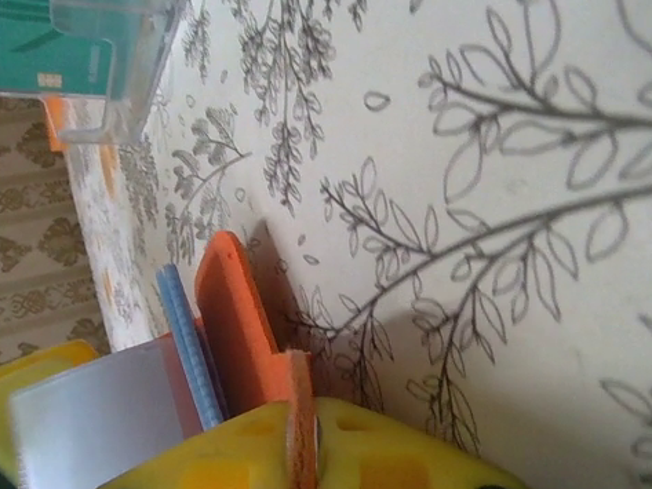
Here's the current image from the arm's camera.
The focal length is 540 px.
camera to the point at (463, 477) distance pls
Use inches. Answer: 3
camera to the point at (139, 296) distance pls
Use inches. Answer: 13
camera to the point at (372, 368) distance pls
Use inches. Answer: 4
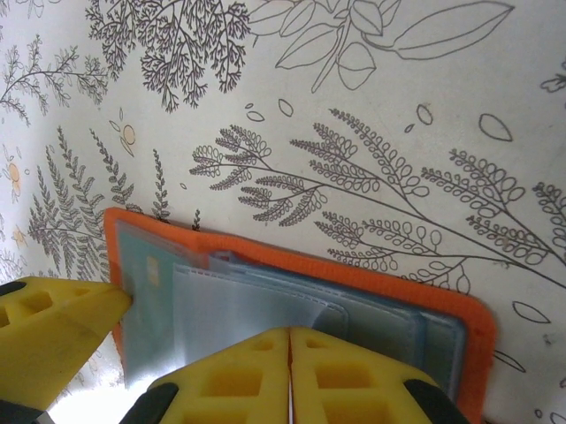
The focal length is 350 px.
camera to the point at (488, 246) distance pls
Use inches. Answer: 3
camera to the point at (88, 143) distance pls
Use inches. Answer: 6
camera to the point at (65, 168) distance pls
Use inches. Answer: 7
